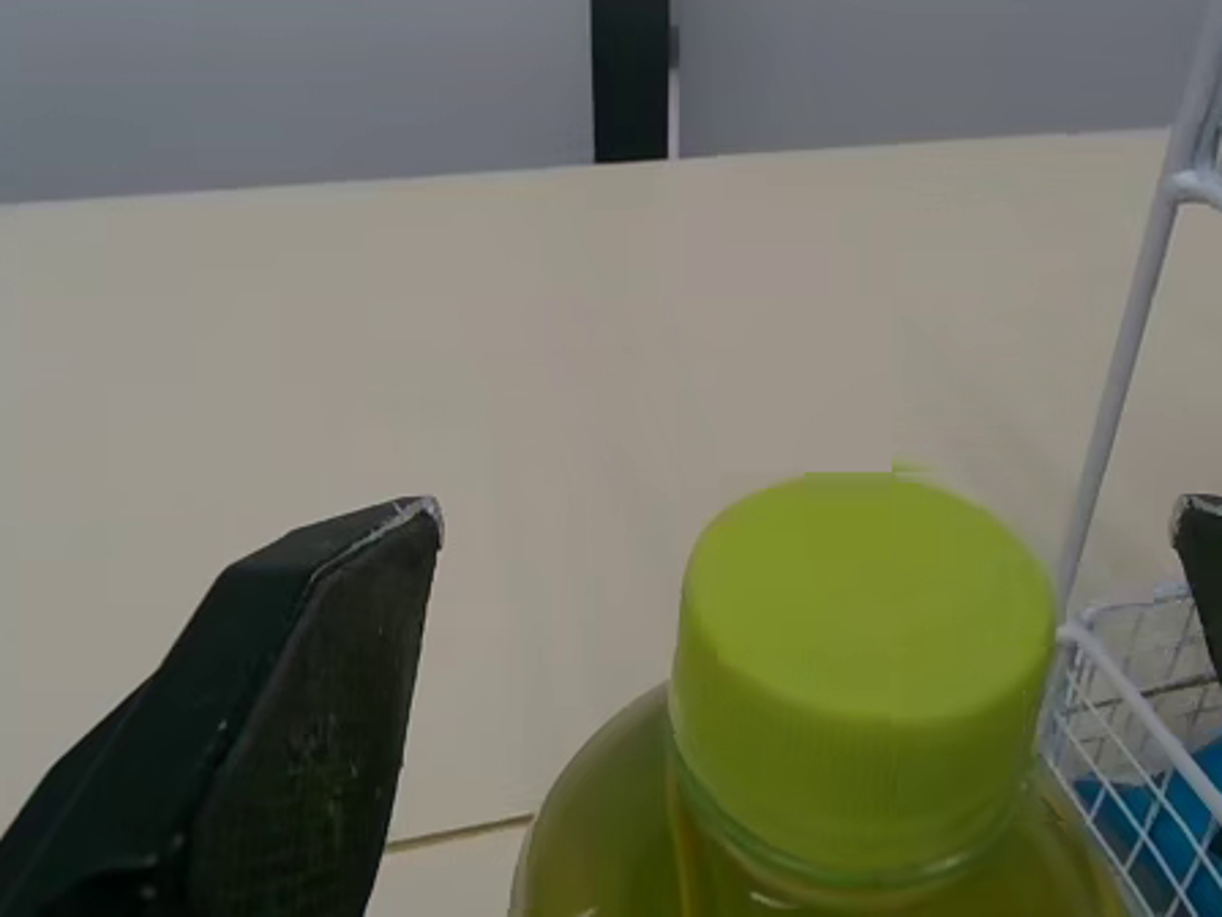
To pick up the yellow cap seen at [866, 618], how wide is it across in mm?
roughly 25mm
